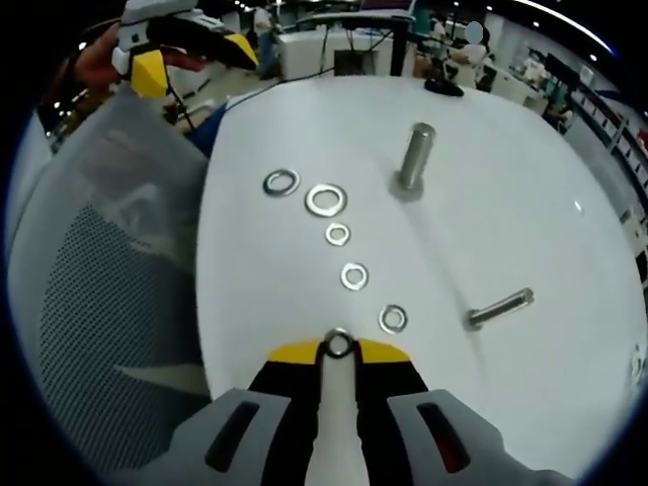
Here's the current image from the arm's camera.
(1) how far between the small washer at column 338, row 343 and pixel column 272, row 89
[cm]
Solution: They're about 46.2 cm apart.
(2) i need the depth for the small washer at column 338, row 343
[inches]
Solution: Roughly 4.8 in from the viewpoint.
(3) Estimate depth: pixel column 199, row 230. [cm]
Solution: Close to 17.0 cm.
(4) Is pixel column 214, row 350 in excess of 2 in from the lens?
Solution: Yes
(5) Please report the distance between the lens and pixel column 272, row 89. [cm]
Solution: Close to 34.4 cm.
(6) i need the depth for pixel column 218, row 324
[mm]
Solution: 129 mm.
